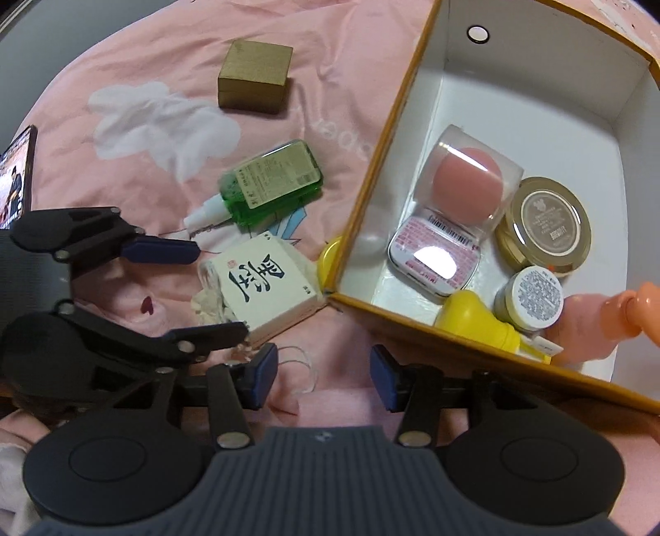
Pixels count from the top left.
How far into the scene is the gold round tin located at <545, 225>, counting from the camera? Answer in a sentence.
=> It's 17.4 centimeters away.
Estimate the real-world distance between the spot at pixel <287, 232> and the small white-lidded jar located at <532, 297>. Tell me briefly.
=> Around 18.6 centimeters.
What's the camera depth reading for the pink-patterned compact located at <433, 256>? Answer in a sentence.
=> The depth is 20.0 centimeters.
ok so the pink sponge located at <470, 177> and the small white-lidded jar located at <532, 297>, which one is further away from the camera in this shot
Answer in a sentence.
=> The pink sponge is more distant.
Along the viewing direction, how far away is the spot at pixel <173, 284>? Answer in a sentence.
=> The depth is 20.8 centimeters.
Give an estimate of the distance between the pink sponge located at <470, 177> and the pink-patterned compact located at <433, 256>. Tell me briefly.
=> Roughly 6.0 centimeters.
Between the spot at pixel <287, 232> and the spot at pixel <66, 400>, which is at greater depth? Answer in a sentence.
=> The spot at pixel <287, 232> is more distant.
